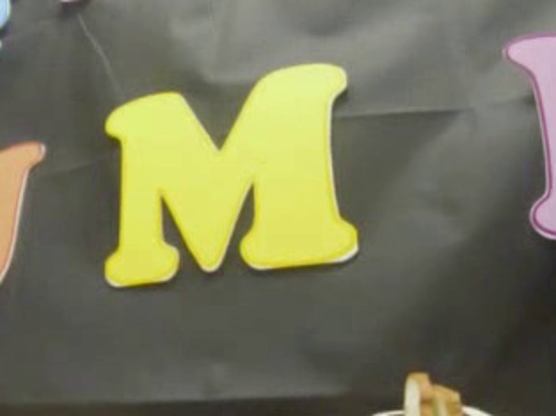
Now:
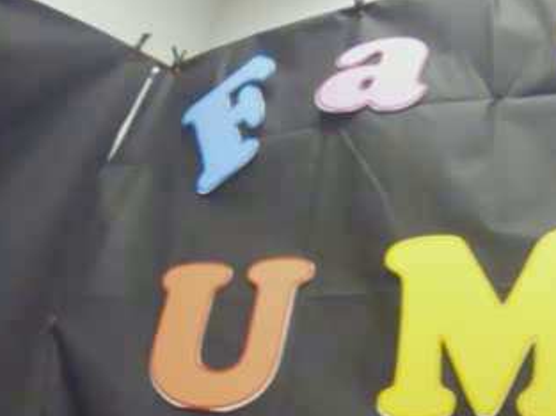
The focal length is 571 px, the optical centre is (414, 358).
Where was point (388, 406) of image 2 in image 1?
[115, 272]
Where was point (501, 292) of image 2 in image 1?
[218, 138]
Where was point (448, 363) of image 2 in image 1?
[169, 218]
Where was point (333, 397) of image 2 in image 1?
[65, 274]
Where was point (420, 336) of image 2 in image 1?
[140, 195]
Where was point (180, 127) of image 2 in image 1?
out of view
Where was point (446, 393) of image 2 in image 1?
[169, 249]
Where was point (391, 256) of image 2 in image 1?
[111, 122]
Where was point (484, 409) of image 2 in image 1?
[207, 260]
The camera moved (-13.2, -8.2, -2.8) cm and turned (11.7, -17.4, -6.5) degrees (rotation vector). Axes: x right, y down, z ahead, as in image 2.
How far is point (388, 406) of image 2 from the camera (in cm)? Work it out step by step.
Same point in image 1: (115, 272)
Lens distortion: too large to triangulate
Depth ~ 80.5 cm
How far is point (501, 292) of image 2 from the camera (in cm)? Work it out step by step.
Same point in image 1: (218, 138)
Lens distortion: too large to triangulate
Depth ~ 80.2 cm
